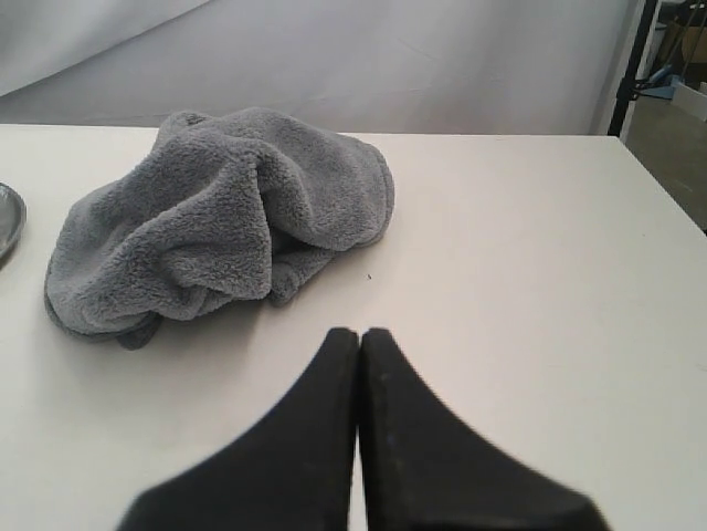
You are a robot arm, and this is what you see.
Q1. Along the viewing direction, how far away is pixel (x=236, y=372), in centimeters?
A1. 35.7

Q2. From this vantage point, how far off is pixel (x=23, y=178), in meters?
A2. 0.579

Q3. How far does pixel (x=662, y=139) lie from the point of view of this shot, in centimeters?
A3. 284.5

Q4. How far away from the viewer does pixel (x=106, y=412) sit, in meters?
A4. 0.329

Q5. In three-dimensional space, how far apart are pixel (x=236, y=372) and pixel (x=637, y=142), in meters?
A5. 2.976

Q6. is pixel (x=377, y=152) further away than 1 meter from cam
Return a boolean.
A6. False

